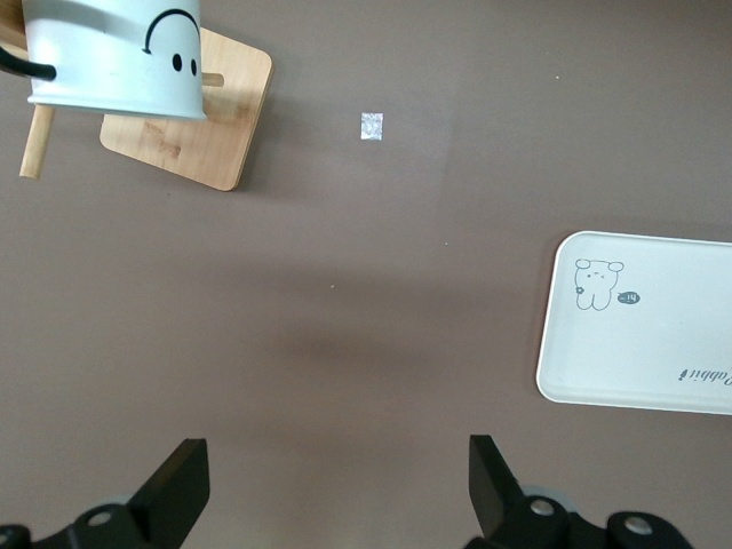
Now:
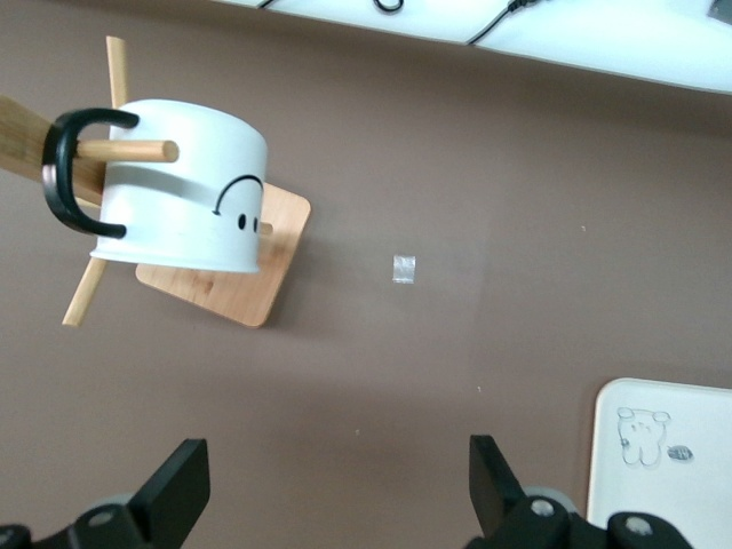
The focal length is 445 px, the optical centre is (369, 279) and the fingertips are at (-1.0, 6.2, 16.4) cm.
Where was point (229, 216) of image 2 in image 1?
[162, 55]
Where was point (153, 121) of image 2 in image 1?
out of view
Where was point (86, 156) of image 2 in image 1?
out of view
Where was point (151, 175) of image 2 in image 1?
[69, 7]
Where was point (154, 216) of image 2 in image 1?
[82, 55]
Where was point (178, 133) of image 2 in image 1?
out of view
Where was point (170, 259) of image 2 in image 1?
[106, 100]
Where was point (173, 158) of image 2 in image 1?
out of view
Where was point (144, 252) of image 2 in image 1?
[79, 94]
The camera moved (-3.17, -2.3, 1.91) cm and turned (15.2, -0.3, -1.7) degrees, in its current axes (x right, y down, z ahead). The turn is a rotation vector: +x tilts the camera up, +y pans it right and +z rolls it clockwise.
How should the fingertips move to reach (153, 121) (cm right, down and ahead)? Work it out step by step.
Same point in image 1: out of view, so can't triangulate
Depth by eye ≈ 22.9 cm
Right of the camera = (x − centre x) × depth / focal length = (153 − 369) × 22.9 / 445 = -11.1 cm
Down from the camera = (y − centre y) × depth / focal length = (121 − 279) × 22.9 / 445 = -8.1 cm
From the fingertips = (right, down, depth) − fingertips = (-11.1, -8.1, 22.9) − (-1.0, 6.2, 16.4) = (-10.1, -14.3, 6.5) cm
Is that point where the fingertips would close? no
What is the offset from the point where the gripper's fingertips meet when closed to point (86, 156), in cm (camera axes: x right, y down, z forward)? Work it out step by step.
Same point in image 1: out of view, so can't triangulate
Depth by eye ≈ 20.5 cm
Right of the camera ≈ -13.2 cm
Down from the camera ≈ -5.8 cm
From the fingertips = (right, down, depth) − fingertips = (-13.2, -5.8, 20.5) − (-1.0, 6.2, 16.4) = (-12.2, -12.0, 4.1) cm
Is that point where the fingertips would close? no
